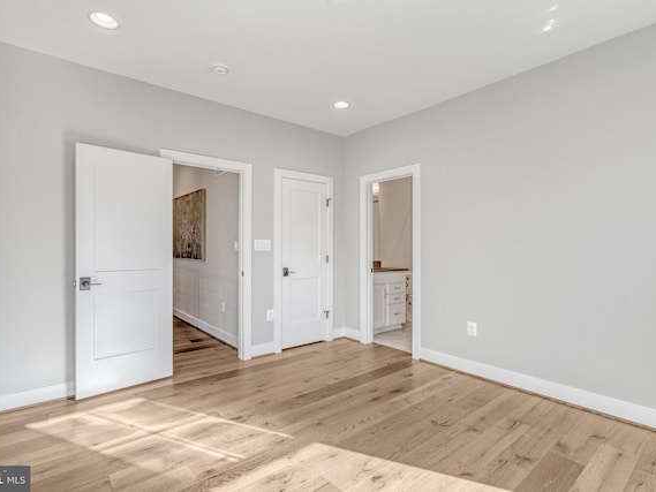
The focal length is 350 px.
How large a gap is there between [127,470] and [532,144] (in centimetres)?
361

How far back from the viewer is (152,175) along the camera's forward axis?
3034mm

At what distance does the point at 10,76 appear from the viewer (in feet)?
8.32

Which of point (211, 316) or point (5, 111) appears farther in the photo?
point (211, 316)

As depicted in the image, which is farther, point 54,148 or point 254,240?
point 254,240

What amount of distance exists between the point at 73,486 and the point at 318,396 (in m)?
1.62

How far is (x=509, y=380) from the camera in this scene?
3080 millimetres

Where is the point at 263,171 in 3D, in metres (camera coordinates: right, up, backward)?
(-0.72, 0.84, -3.91)

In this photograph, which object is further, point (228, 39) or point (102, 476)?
point (228, 39)

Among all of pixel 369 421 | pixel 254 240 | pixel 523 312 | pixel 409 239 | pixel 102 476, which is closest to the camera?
pixel 102 476

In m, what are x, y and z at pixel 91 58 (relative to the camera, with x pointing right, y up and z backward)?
(-1.86, 1.48, -2.73)

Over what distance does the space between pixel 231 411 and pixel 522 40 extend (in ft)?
11.2

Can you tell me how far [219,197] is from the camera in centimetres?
454

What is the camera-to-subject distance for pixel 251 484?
69.3 inches

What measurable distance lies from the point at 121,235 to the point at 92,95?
1.18 m

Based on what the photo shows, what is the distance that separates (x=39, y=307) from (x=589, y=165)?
427 centimetres

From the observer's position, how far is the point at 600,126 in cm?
262

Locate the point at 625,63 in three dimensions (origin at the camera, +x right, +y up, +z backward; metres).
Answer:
(2.07, 1.27, -2.51)

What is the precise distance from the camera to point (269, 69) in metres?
2.93

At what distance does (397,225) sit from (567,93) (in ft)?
15.0

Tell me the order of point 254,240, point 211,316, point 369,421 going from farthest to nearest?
point 211,316 → point 254,240 → point 369,421

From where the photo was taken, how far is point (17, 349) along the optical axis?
2.54 meters

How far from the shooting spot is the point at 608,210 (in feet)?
8.44
